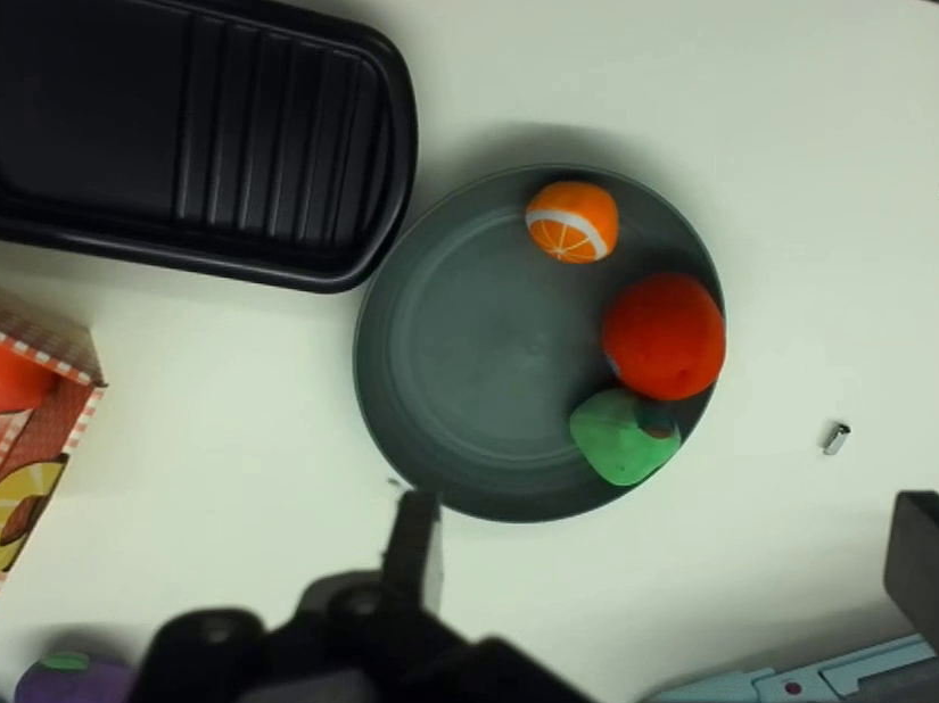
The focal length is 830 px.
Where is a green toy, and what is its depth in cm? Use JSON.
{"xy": [616, 437], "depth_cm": 54.3}
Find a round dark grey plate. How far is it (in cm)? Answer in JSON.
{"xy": [474, 341], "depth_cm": 55.8}
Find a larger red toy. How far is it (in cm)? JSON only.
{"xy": [664, 335], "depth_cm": 51.0}
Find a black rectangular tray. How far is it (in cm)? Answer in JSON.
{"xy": [89, 104], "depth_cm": 45.5}
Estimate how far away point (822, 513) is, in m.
0.689
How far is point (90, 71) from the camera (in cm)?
44.9
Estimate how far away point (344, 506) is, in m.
0.601
